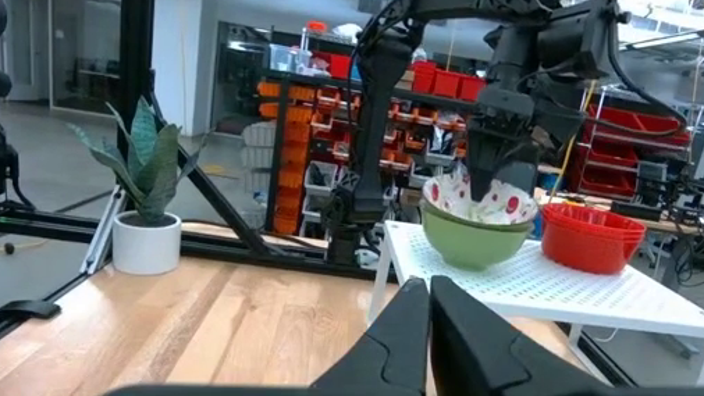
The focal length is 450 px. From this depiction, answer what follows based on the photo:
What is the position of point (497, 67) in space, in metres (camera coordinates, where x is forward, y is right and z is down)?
(0.515, 0.169, -0.151)

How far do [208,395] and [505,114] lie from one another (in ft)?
1.55

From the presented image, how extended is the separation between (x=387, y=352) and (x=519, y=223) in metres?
0.44

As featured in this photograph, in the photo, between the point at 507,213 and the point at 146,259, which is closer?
the point at 507,213

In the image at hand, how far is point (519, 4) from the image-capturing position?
50.2 centimetres

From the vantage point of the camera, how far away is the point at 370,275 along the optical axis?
31.85 inches

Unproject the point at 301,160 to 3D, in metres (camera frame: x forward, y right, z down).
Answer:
(3.170, -0.348, -0.259)

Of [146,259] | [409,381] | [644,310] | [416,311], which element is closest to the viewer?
[409,381]

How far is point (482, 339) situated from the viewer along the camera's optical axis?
70 mm

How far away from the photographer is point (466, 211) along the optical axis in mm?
514

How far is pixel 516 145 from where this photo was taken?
47.5 centimetres

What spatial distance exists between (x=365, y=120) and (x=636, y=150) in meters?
3.94

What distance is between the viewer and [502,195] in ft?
1.66

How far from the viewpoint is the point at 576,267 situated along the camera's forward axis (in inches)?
20.44

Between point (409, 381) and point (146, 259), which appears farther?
point (146, 259)

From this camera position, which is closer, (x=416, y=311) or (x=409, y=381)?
(x=409, y=381)

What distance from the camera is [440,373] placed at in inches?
3.28

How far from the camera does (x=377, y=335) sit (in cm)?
7.1

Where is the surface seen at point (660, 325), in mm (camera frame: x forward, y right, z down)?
(396, 291, 120)

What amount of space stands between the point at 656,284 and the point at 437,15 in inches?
17.72

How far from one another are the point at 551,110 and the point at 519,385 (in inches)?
19.41

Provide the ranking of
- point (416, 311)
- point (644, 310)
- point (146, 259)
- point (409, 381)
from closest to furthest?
point (409, 381) < point (416, 311) < point (644, 310) < point (146, 259)

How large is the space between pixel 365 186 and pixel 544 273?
33.8 centimetres
